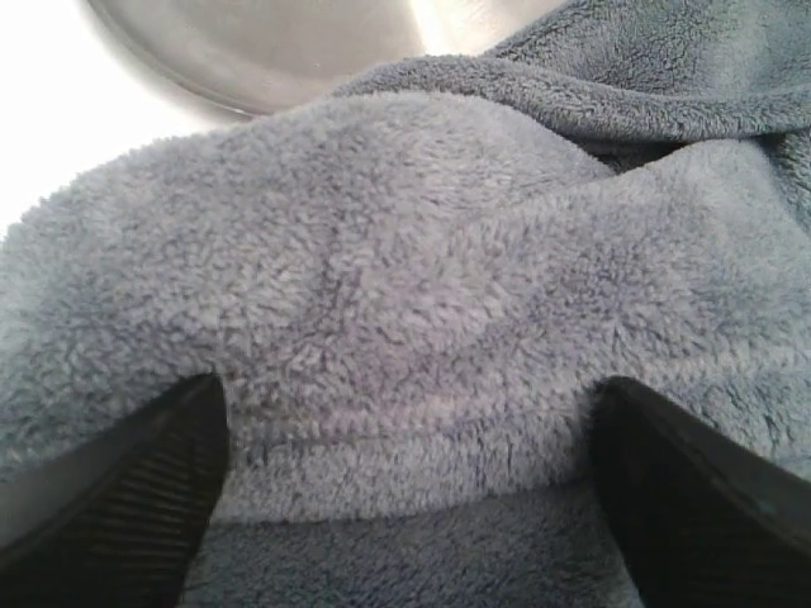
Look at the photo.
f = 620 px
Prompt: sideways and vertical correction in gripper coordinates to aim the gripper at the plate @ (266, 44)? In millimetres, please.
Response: 57 millimetres left and 73 millimetres up.

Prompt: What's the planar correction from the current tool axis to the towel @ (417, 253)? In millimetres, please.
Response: 1 millimetre right and 39 millimetres up.

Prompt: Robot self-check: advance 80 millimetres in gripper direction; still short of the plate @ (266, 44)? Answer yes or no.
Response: Yes.

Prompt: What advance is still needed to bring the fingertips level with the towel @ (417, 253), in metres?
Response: 0.005 metres.

